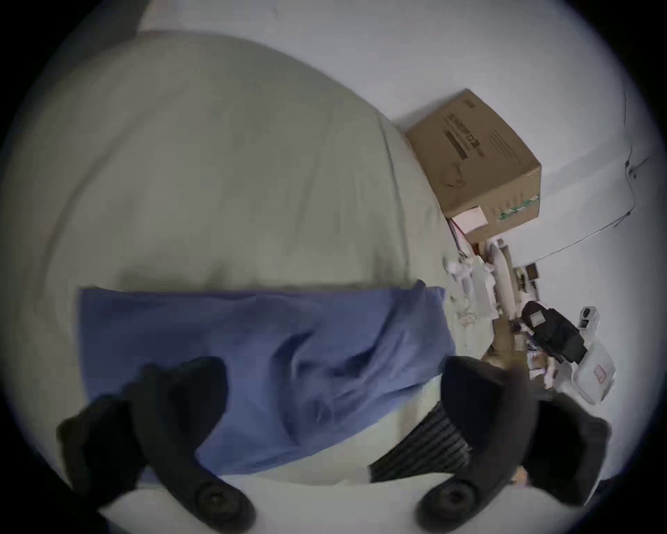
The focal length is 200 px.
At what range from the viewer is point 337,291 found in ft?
0.698

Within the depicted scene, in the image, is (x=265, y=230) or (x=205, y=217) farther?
(x=265, y=230)

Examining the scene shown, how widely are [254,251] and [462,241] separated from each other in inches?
35.76

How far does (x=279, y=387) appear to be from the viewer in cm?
13.9

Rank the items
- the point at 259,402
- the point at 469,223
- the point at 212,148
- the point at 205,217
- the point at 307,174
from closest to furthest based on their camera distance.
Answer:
the point at 259,402
the point at 205,217
the point at 212,148
the point at 307,174
the point at 469,223

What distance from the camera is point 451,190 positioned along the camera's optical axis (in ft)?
2.334

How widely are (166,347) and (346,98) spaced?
31.82 inches

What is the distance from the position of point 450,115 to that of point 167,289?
1.232 meters

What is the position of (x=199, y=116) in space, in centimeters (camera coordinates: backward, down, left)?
(-16.7, -19.8, 17.5)

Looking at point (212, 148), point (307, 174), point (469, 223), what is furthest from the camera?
point (469, 223)

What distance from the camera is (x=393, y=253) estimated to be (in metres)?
0.324

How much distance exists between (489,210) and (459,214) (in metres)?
0.161

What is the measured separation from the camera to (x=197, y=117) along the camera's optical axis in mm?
164

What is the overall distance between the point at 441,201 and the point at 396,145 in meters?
0.304

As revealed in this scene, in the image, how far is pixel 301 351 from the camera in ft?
0.523

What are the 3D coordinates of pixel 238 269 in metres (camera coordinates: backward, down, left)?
(-0.156, 0.001, 0.081)

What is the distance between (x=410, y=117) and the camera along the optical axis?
83.4cm

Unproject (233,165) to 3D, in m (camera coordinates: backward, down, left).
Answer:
(-0.182, -0.113, 0.111)

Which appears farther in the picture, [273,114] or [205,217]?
[273,114]

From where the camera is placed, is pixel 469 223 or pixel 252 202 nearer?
pixel 252 202

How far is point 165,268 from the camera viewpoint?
4.54 inches

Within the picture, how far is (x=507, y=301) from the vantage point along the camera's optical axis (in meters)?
0.885

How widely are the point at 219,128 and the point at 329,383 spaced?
31.8cm
